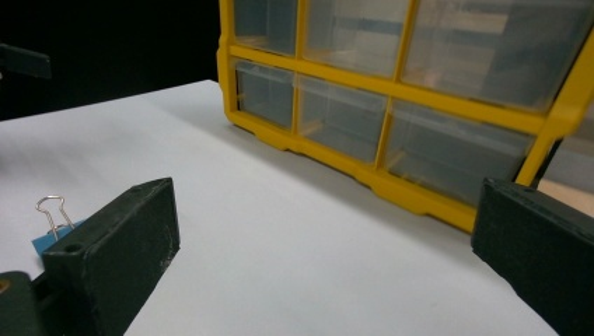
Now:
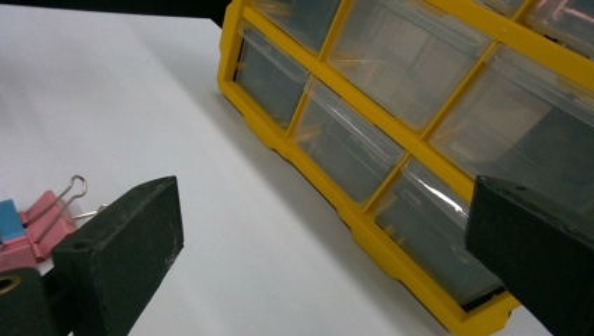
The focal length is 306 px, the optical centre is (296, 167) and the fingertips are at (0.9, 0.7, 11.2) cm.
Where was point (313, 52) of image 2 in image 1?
[290, 56]
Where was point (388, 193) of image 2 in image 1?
[392, 144]
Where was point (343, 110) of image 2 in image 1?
[329, 88]
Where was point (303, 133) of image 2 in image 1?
[306, 128]
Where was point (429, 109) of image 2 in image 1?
[392, 55]
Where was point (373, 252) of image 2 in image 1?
[398, 199]
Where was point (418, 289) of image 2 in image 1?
[448, 214]
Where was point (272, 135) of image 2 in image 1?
[281, 137]
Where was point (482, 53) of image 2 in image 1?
out of view
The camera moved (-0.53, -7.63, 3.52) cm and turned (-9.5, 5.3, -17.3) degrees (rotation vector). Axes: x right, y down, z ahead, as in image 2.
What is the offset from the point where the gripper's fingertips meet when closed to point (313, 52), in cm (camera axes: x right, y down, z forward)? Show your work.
Same point in image 1: (290, 56)
Lens distortion: small
Without the rotation = (290, 56) rotated by (9.5, -5.3, 17.3) degrees = (304, -6)
Parallax in y = -6 - 52 = -58 px
Pixels from centre = -6 - 167 = -173 px
Depth = (focal length * move down - pixels from centre * move ahead) / parallax = (306 * (-7.63) - (-173) * 3.52) / (-58) = (-2334.78 - (-608.96)) / (-58) = -1725.82 / (-58) = 29.8 cm
Right of the camera = (x - centre x) * depth / focal length = (313 - 296) * 29.8 / 306 = 1.7 cm
Down from the camera = (y - centre y) * depth / focal length = (52 - 167) * 29.8 / 306 = -11.2 cm
Offset = (right, down, depth) - fingertips = (1.7, -11.2, 29.8) - (0.9, 0.7, 11.2) = (0.8, -11.9, 18.6) cm
Between the fingers? no
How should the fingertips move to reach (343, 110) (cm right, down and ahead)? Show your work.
Same point in image 1: (329, 88)
Lens distortion: small
Without the rotation = (329, 88) rotated by (9.5, -5.3, 17.3) degrees = (333, 43)
Parallax in y = 43 - 110 = -67 px
Pixels from centre = 43 - 167 = -124 px
Depth = (focal length * move down - pixels from centre * move ahead) / parallax = (306 * (-7.63) - (-124) * 3.52) / (-67) = (-2334.78 - (-436.48)) / (-67) = -1898.3 / (-67) = 28.3 cm
Right of the camera = (x - centre x) * depth / focal length = (343 - 296) * 28.3 / 306 = 4.3 cm
Down from the camera = (y - centre y) * depth / focal length = (110 - 167) * 28.3 / 306 = -5.3 cm
Offset = (right, down, depth) - fingertips = (4.3, -5.3, 28.3) - (0.9, 0.7, 11.2) = (3.4, -6.0, 17.1) cm
Between the fingers? no
